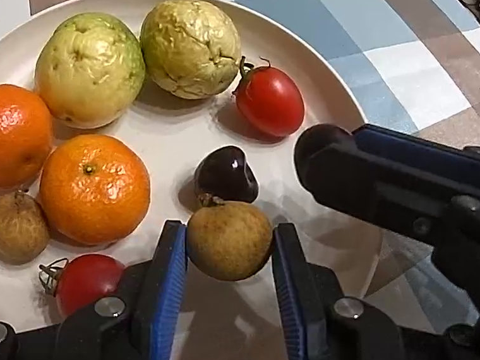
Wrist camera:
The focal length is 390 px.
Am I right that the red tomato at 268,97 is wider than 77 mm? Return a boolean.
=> false
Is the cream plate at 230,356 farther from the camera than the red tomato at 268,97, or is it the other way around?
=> the red tomato
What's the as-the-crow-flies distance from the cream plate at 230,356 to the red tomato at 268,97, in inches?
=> 4.9 in
